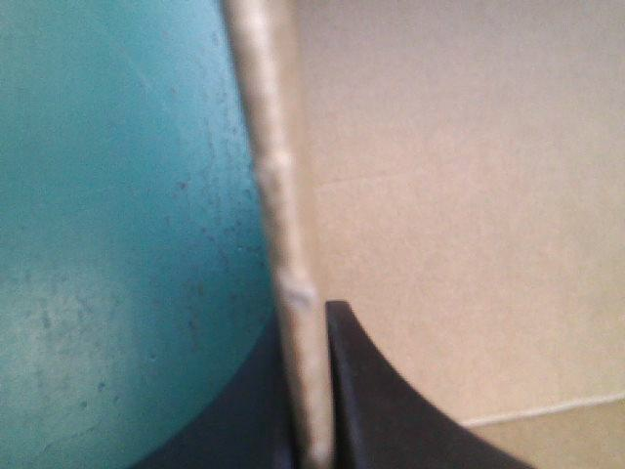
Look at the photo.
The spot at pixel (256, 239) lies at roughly 269 mm from the camera.
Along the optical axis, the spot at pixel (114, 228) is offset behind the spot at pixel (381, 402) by 191 mm.
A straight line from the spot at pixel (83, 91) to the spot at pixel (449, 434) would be 262 mm long.
